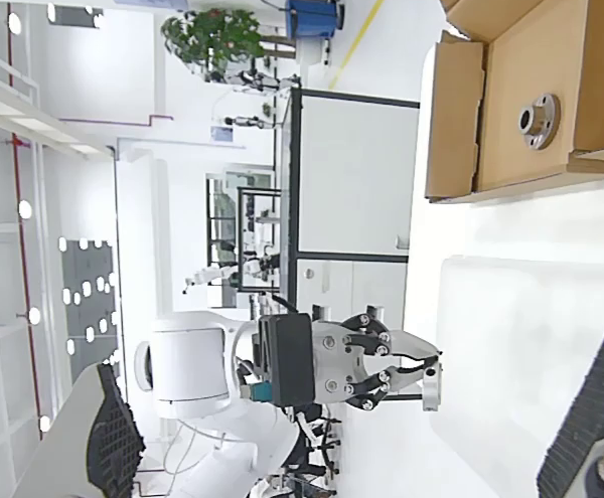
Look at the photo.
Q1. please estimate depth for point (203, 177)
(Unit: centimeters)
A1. About 631 centimeters from the camera.

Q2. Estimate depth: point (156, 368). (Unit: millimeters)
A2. Approximately 472 millimeters.

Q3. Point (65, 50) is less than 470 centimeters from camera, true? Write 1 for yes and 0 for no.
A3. 0

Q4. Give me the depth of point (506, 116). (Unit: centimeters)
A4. Estimated at 59 centimeters.

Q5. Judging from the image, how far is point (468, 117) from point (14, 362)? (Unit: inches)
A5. Somewhere around 255 inches.

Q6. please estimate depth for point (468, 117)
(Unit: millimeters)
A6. Maybe 662 millimeters.

